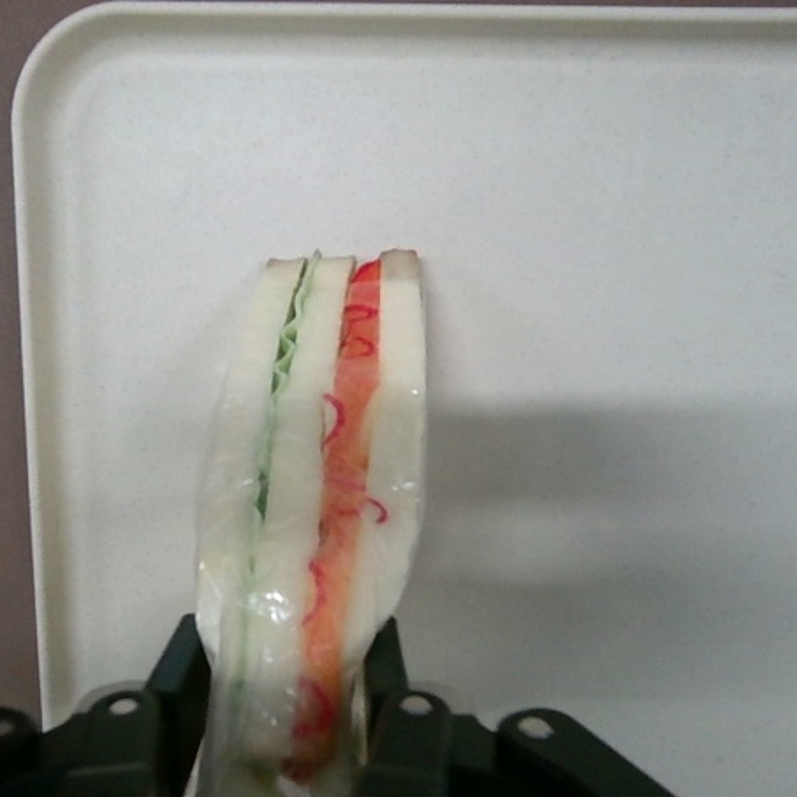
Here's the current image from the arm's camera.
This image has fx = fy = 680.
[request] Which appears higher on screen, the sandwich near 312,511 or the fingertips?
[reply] In the image, the sandwich near 312,511 appears higher than the fingertips.
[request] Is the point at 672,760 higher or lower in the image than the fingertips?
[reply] The point at 672,760 is lower in the image.
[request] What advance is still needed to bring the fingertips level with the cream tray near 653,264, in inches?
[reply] About 2.1 inches along the axis.
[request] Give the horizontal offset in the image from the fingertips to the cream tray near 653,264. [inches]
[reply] About 4.1 inches right, I think.
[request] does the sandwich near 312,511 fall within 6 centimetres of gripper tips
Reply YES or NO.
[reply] YES
